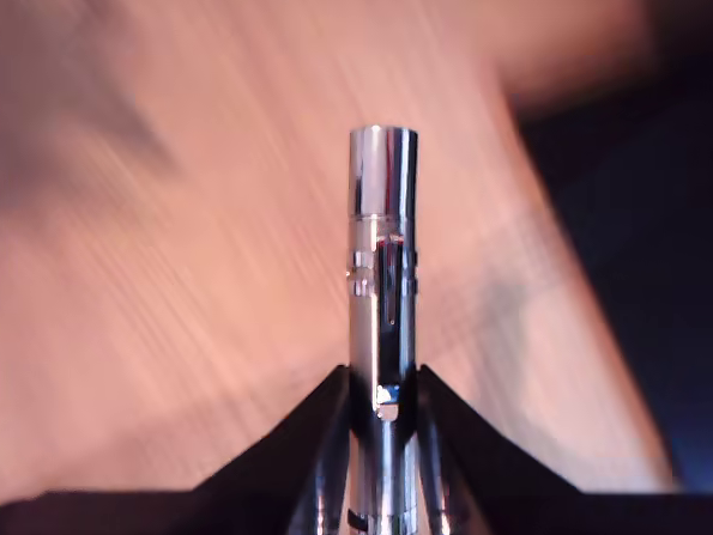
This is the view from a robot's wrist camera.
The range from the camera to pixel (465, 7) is 10.3 inches.
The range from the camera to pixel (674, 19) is 9.9 inches.
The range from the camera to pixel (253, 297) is 9.1 inches.
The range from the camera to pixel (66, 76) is 10.3 inches.
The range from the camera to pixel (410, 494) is 4.6 inches.
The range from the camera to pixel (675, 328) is 8.4 inches.
